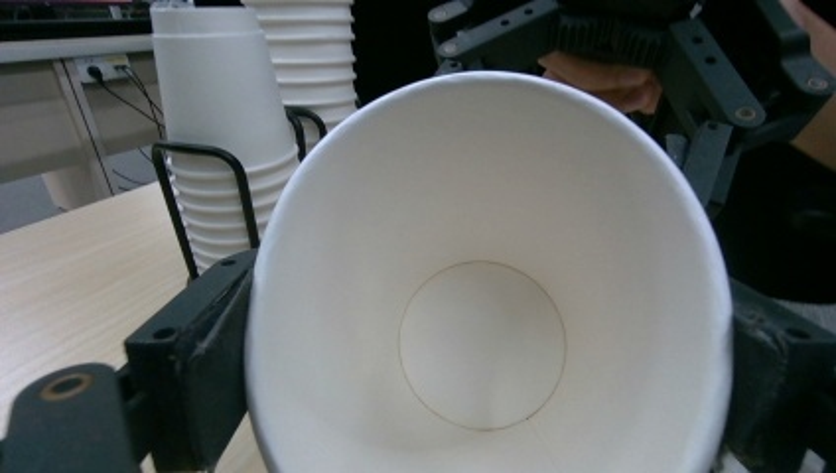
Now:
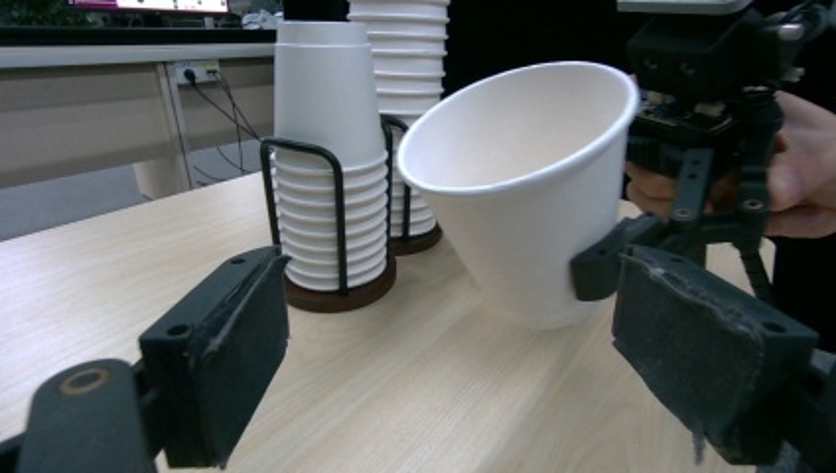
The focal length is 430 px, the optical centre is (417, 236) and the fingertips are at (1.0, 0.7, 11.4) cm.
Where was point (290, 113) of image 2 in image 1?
[179, 113]
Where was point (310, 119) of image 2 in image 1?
[202, 118]
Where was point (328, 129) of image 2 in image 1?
[224, 127]
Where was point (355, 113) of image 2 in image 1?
[254, 107]
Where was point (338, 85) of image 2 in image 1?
[229, 79]
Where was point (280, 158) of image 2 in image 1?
[176, 163]
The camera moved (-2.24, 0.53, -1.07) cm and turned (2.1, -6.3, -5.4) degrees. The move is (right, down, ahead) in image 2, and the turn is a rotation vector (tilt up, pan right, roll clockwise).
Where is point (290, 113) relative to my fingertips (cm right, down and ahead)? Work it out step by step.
In image 1: (179, 113)
Lens distortion: small
With the camera's turn undone = (179, 113) rotated by (-2.1, 6.3, 5.4) degrees = (250, 117)
Shift in x = 250 - 290 = -40 px
Pixels from centre = 250 - 417 = -167 px
Depth = (focal length · move right - pixels from centre · move ahead) / shift = (430 · (-2.24) - (-167) · (-1.07)) / (-40) = (-963.2 - 178.69) / (-40) = -1141.89 / (-40) = 28.5 cm
Right of the camera = (x - centre x) · depth / focal length = (290 - 417) · 28.5 / 430 = -8.4 cm
Down from the camera = (y - centre y) · depth / focal length = (113 - 236) · 28.5 / 430 = -8.2 cm
From the fingertips = (right, down, depth) - fingertips = (-8.4, -8.2, 28.5) - (1.0, 0.7, 11.4) = (-9.4, -8.9, 17.1) cm
Between the fingers? no
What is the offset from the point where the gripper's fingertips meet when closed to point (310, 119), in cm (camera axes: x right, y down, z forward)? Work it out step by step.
In image 1: (202, 118)
Lens distortion: small
With the camera's turn undone = (202, 118) rotated by (-2.1, 6.3, 5.4) degrees = (270, 123)
Shift in x = 270 - 310 = -40 px
Pixels from centre = 270 - 417 = -147 px
Depth = (focal length · move right - pixels from centre · move ahead) / shift = (430 · (-2.24) - (-147) · (-1.07)) / (-40) = (-963.2 - 157.29) / (-40) = -1120.49 / (-40) = 28.0 cm
Right of the camera = (x - centre x) · depth / focal length = (310 - 417) · 28.0 / 430 = -7.0 cm
Down from the camera = (y - centre y) · depth / focal length = (119 - 236) · 28.0 / 430 = -7.6 cm
From the fingertips = (right, down, depth) - fingertips = (-7.0, -7.6, 28.0) - (1.0, 0.7, 11.4) = (-8.0, -8.3, 16.6) cm
Between the fingers? no
